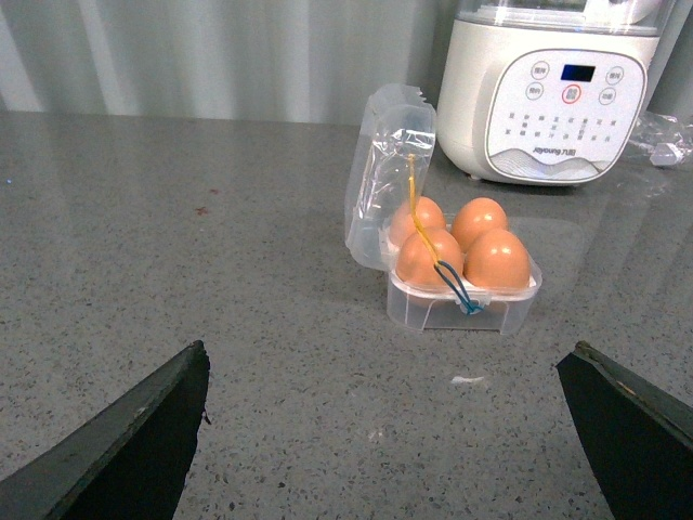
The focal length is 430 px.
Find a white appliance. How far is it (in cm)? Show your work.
Location: (543, 92)
Edge pixels: (441, 92), (644, 92)
Size in pixels = 644 − 441 = 203 px
Actual size ≈ 20.7 cm
Depth = focal length × actual size ÷ size in pixels = 430 × 20.7 ÷ 203 = 43.8 cm
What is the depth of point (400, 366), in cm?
25.4
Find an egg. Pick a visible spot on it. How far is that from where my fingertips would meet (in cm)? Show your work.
Where the fingertips would meet: pixel (383, 357), depth ≈ 10.2 cm
Egg: pixel (496, 260), depth ≈ 26.6 cm
Forward = object depth − fingertip depth = 26.6 − 10.2 = 16.4 cm
Right of the fingertips ≈ 8.4 cm
Down from the fingertips ≈ -2.5 cm
Distance = √(forward² + right² + down²) = √(16.4² + 8.4² + (-2.5)²) = 18.6 cm
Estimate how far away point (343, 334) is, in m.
0.277
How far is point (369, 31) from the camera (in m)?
0.635
